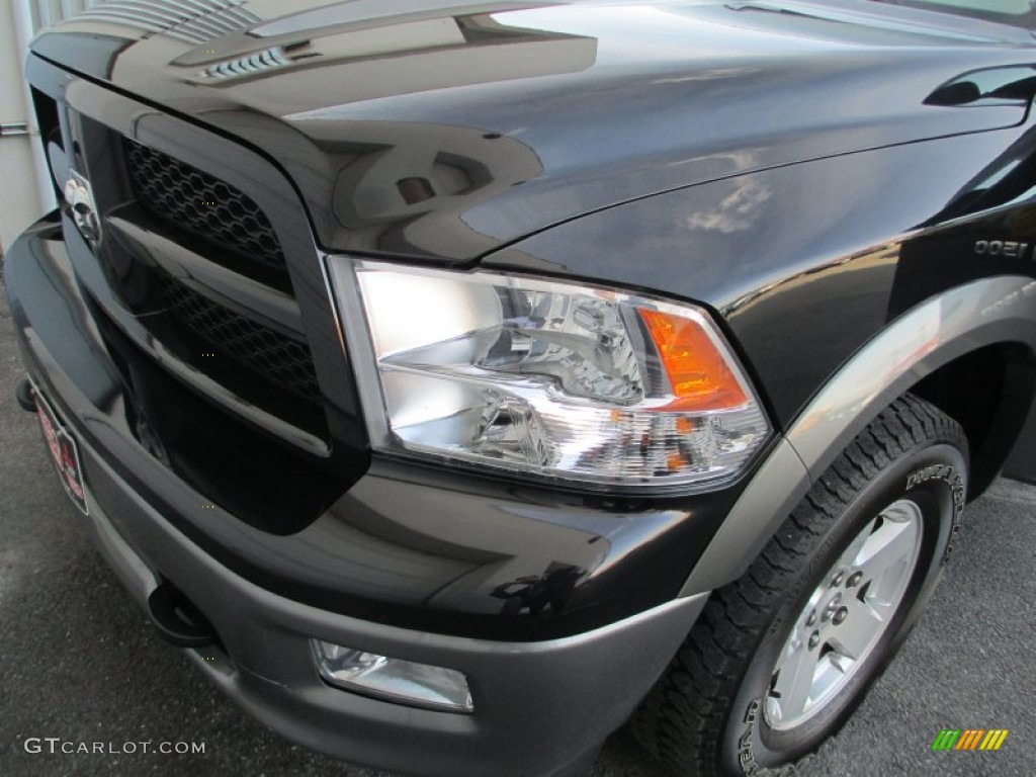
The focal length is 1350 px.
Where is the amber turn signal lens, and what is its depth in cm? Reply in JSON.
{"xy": [692, 364], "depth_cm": 144.0}
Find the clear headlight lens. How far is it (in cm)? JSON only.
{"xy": [547, 376], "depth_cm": 143.8}
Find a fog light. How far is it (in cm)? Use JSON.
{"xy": [393, 679], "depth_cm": 152.1}
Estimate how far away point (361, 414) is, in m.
1.44
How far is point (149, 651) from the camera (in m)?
2.07
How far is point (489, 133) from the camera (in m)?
1.46
